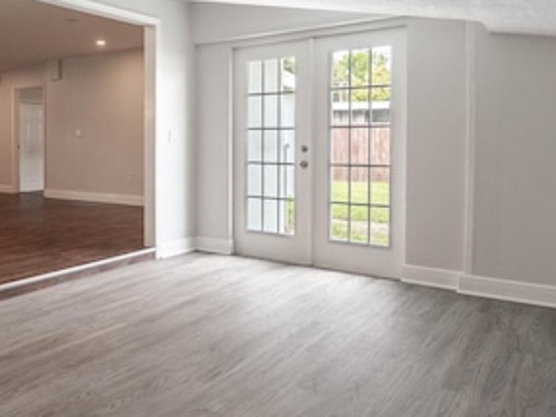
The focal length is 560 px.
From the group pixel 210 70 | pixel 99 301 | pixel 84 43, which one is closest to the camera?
pixel 99 301

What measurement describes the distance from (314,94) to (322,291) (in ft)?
5.76

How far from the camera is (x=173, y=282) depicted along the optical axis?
4392 millimetres

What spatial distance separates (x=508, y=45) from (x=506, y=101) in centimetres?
39

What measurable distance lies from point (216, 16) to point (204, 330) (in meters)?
3.22

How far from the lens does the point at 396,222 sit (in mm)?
4744

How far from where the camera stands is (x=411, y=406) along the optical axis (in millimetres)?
2586

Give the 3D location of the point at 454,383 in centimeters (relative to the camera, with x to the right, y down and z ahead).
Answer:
(79, 79, 285)

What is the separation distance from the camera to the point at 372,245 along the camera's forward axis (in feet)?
16.0

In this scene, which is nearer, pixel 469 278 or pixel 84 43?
pixel 469 278

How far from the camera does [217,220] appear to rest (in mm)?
5566

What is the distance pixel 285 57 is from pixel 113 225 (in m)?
3.11

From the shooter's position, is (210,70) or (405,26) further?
(210,70)

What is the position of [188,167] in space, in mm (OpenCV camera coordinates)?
(-919, -420, 5559)

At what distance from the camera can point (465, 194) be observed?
441 centimetres

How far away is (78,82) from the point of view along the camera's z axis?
9331mm

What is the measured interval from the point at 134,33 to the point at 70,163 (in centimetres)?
346

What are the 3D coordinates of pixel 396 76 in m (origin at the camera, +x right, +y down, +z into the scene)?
(0.92, -1.07, 4.61)

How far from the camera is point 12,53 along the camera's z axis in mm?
8393

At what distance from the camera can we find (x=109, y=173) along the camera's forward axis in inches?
367

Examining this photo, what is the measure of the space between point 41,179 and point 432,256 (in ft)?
29.4

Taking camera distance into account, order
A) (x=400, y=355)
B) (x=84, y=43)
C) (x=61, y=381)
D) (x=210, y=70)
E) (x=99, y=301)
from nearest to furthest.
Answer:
1. (x=61, y=381)
2. (x=400, y=355)
3. (x=99, y=301)
4. (x=210, y=70)
5. (x=84, y=43)

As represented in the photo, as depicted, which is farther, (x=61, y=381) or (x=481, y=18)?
(x=481, y=18)
